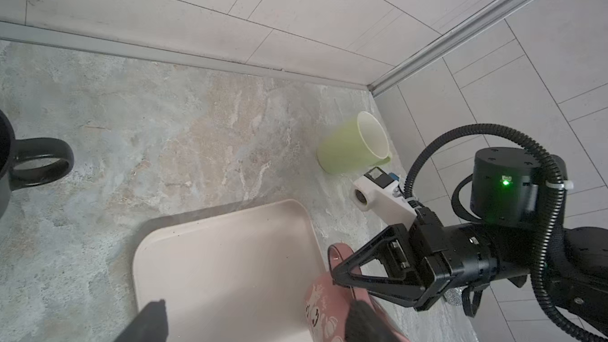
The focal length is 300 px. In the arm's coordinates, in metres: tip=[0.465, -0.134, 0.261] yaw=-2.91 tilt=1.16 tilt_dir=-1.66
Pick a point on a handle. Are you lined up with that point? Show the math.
Handle: at (32, 148)
Where the gripper would land if lowered vertically: (91, 339)
Error right in the image ≈ -0.086 m
Error up in the image ≈ 0.106 m
Image right, in the arm's axes = (cos(yaw), sin(yaw)) = (cos(-2.91), sin(-2.91)) = (-0.973, -0.230)
Image up, in the arm's axes = (-sin(yaw), cos(yaw)) = (0.230, -0.973)
Move = error right × image right + error up × image up = -0.086 × (-0.973, -0.230) + 0.106 × (0.230, -0.973) = (0.108, -0.083) m
Target = tip + move = (0.465, -0.134) + (0.108, -0.083) = (0.573, -0.217) m
Distance to move = √(0.108² + (-0.083)²) = 0.136 m
Lined up (within 0.02 m)? 0.136 ≥ 0.02, so no
